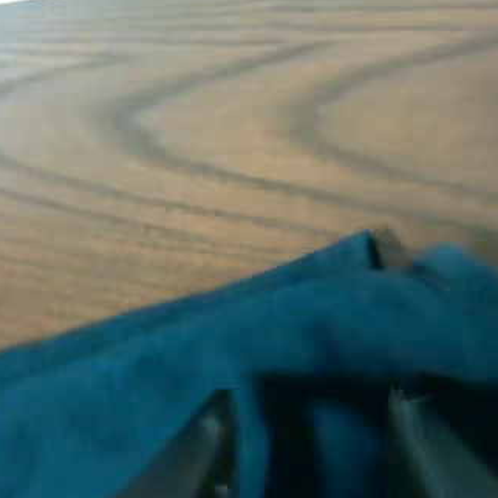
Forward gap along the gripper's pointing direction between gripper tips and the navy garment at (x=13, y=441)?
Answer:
Roughly 1.5 inches ahead of the tips.
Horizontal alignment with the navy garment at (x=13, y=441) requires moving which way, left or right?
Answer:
Looks like left.
